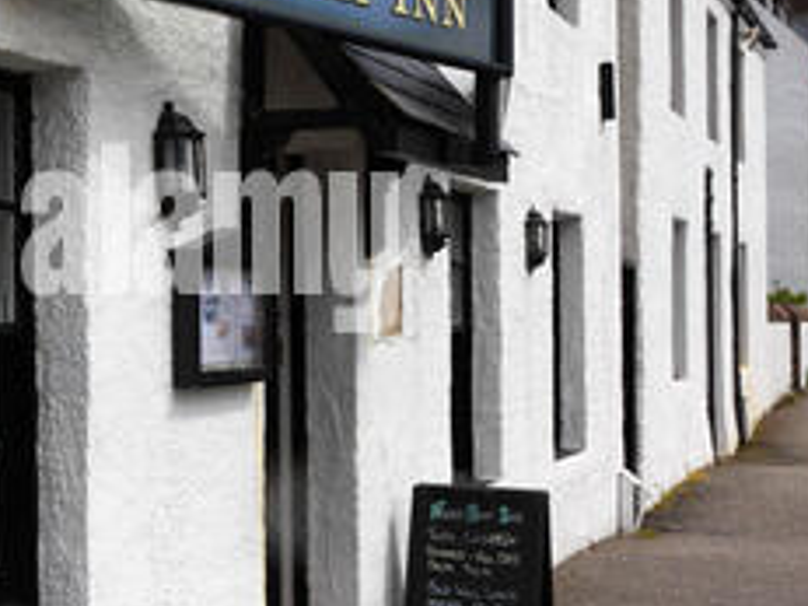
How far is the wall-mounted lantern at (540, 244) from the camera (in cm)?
908.6
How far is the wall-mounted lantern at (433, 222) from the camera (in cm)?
706.2
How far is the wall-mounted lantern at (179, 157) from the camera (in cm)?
477.0
